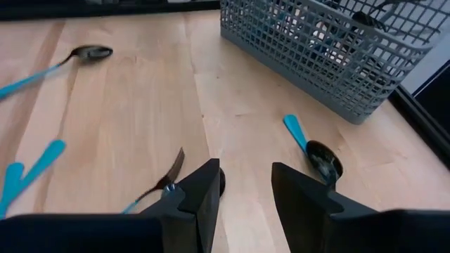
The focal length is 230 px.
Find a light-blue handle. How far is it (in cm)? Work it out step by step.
Location: (291, 122)
Edge pixels: (287, 114), (305, 147)
Size in pixels = sqrt((305 - 287)**2 + (147 - 114)**2) = 38 px
True size ~ 5.5 cm
Distance = focal length * true size / size in pixels = 230 * 5.5 / 38 = 33.3 cm
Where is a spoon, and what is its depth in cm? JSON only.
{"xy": [91, 53], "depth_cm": 38.1}
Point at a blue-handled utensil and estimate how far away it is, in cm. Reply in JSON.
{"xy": [16, 185], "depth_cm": 25.4}
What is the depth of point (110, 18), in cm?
47.4
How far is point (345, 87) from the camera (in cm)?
31.0
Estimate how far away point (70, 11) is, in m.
0.46
